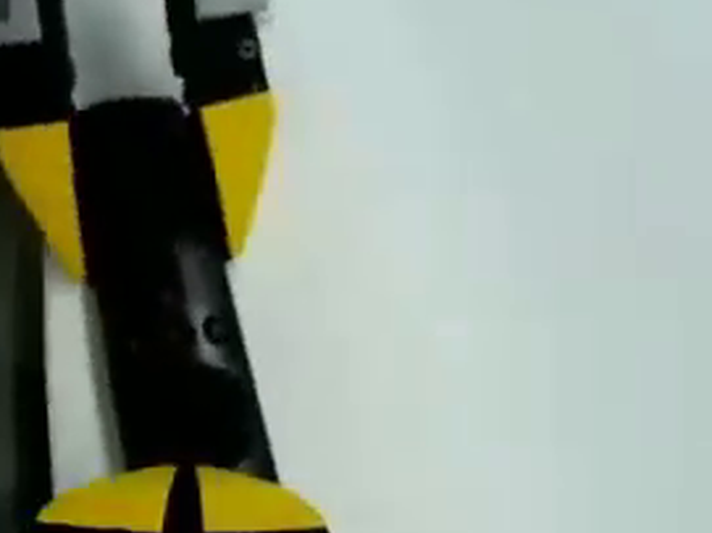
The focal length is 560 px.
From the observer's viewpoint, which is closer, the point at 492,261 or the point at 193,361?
the point at 193,361

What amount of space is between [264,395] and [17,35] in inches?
4.64

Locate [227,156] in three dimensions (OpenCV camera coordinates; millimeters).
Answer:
(-34, -29, 143)

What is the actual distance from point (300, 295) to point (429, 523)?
0.080 metres

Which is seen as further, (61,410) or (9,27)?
(61,410)

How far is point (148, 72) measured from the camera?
190mm

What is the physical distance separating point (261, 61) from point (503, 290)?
4.37 inches

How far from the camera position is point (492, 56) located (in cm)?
24.3

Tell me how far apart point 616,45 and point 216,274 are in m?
0.265

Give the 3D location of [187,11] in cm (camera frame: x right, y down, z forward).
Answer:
(-4.0, -6.5, 12.7)

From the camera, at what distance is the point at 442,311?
0.180 metres

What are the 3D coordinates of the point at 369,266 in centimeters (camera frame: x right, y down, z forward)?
(0.4, 0.0, 17.9)

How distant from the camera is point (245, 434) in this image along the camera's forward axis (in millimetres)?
135

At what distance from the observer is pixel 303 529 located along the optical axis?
8.3cm

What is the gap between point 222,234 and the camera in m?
0.156

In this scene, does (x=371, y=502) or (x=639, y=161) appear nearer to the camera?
(x=371, y=502)

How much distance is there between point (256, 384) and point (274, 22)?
0.491ft

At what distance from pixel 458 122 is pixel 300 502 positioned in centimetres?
16.6

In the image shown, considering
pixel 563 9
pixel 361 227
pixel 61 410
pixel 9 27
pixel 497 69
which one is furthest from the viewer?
pixel 563 9

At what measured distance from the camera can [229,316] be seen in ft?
0.486

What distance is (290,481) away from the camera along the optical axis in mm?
146

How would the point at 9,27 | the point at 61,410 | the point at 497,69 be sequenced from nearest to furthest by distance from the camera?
1. the point at 9,27
2. the point at 61,410
3. the point at 497,69

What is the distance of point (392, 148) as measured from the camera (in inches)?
7.98
